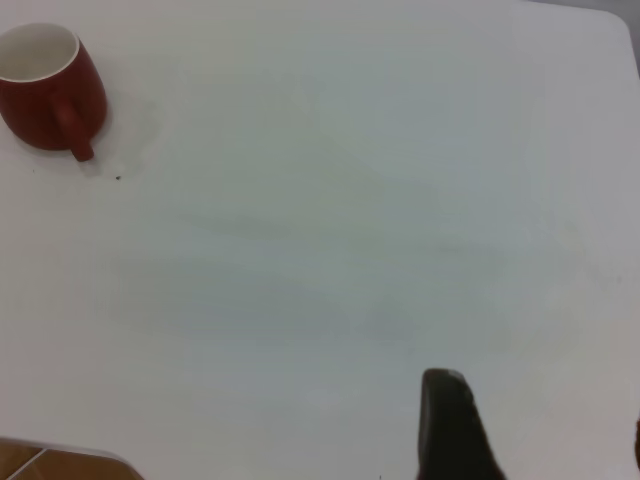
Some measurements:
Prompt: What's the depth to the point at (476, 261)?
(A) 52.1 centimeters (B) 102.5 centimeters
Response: (A)

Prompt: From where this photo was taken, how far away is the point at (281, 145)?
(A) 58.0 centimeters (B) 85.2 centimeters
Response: (A)

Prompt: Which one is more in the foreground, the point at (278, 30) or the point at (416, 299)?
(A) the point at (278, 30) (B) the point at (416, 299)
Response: (B)

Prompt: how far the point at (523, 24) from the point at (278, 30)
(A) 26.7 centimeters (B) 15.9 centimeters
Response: (A)

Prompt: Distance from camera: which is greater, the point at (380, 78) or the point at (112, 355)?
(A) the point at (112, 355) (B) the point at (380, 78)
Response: (B)

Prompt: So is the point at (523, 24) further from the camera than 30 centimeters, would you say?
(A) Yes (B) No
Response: (A)

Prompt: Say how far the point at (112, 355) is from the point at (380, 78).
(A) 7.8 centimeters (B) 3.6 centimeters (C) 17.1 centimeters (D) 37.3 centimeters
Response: (D)

